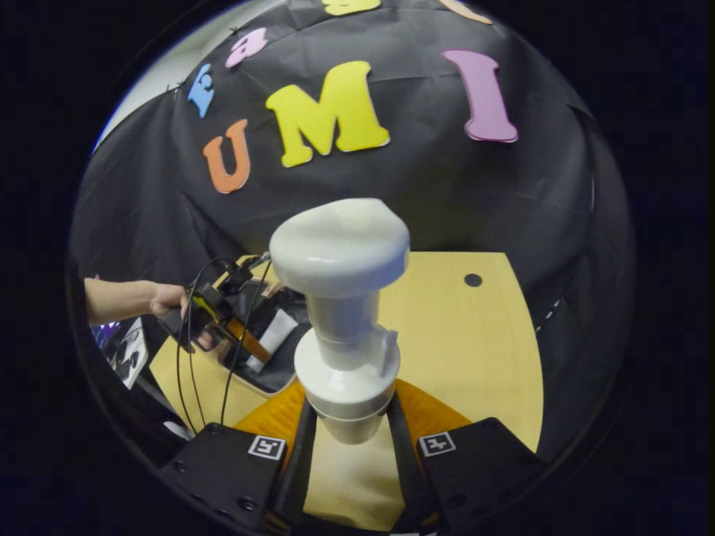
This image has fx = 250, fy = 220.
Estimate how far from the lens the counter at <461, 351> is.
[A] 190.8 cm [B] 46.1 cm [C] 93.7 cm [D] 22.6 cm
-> [B]
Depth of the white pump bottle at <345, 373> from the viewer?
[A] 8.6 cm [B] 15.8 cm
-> [A]
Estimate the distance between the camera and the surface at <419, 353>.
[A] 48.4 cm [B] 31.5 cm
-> [A]
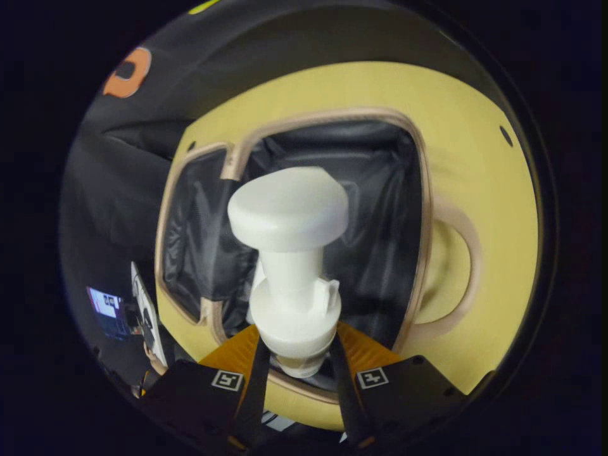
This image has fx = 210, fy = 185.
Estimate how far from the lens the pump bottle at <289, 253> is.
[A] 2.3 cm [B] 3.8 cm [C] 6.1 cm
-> [C]
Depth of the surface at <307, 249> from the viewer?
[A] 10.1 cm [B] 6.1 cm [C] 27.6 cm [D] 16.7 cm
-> [B]
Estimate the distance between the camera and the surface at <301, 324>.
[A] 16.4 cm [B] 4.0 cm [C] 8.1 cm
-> [C]
